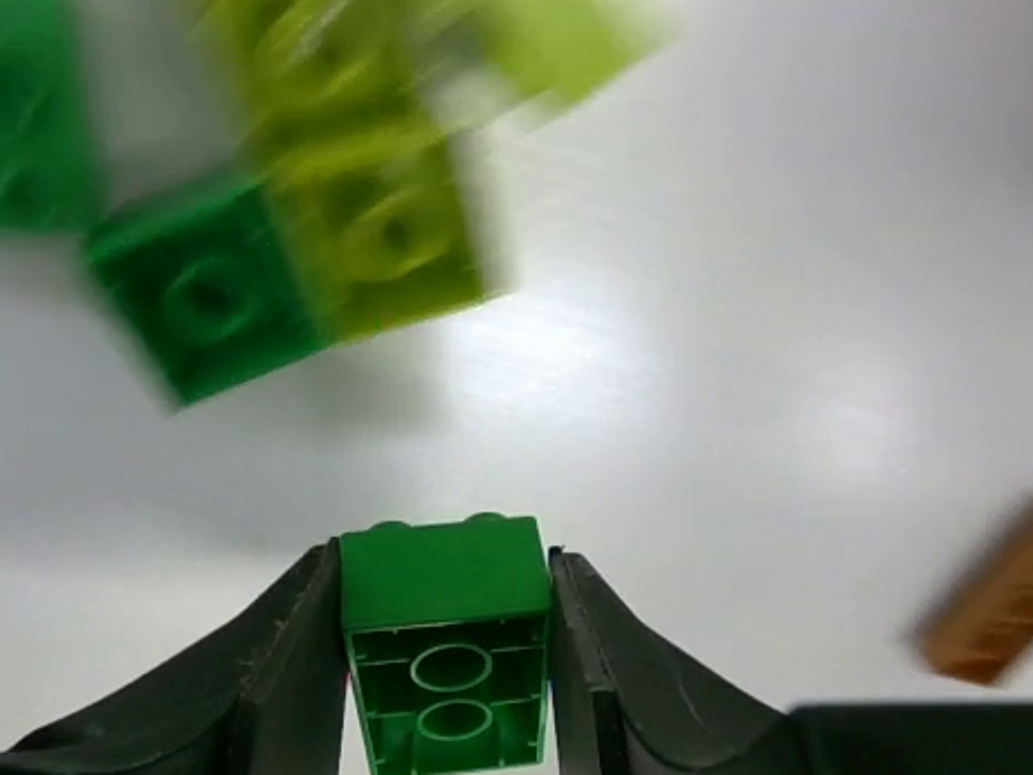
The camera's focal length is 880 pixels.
**Question:** If the camera image is displayed rotated a half-turn, which side, left or right, would the dark green studded plastic brick near (192, 266) be on relative to the small dark green lego near (445, 603)?
**Answer:** right

**Question:** Of the small dark green lego near (445, 603) or the dark green studded plastic brick near (192, 266), which would a left-moving sweep hit last?
**Answer:** the dark green studded plastic brick

